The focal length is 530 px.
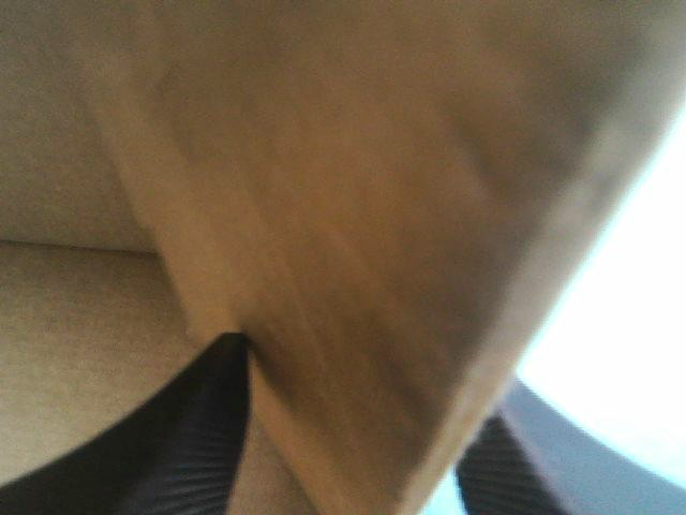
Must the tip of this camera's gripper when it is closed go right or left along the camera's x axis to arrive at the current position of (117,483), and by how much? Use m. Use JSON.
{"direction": "left", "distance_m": 0.028}

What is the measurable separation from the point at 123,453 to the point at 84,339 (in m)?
0.146

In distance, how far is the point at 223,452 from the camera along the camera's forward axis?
100 millimetres

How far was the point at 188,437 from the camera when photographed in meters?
0.079

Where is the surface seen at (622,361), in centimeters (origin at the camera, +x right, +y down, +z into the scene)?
(10.6, 4.9, 20.2)

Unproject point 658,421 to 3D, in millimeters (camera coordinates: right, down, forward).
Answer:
(113, 67, 190)

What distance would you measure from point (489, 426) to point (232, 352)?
0.165ft

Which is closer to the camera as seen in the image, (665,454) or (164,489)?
(164,489)

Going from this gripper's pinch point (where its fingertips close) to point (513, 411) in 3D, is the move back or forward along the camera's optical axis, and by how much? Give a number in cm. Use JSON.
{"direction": "back", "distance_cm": 3.5}

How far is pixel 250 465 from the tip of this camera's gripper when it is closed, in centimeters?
7.5

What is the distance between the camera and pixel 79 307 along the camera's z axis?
0.686 ft

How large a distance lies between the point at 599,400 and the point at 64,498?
0.606ft

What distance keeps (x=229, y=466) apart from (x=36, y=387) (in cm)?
12.3

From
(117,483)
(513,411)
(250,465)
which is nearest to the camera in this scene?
(117,483)

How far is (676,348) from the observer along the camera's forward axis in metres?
0.205

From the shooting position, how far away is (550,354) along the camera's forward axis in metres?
0.203

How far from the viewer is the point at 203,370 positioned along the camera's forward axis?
98 mm

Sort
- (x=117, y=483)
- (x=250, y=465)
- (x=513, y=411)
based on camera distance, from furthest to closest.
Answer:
(x=250, y=465) > (x=513, y=411) > (x=117, y=483)

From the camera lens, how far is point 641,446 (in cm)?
18.5

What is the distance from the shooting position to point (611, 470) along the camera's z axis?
0.233 ft

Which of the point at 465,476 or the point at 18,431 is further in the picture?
the point at 18,431

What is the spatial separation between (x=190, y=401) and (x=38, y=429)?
0.427 ft

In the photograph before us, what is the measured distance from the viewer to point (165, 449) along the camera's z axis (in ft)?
0.243

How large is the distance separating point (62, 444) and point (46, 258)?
0.078 metres

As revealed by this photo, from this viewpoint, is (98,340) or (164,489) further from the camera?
(98,340)

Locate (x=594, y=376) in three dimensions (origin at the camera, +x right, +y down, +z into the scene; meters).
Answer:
(0.094, 0.053, 0.198)

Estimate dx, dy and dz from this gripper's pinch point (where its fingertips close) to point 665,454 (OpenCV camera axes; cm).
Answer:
(11.0, 4.4, 6.1)
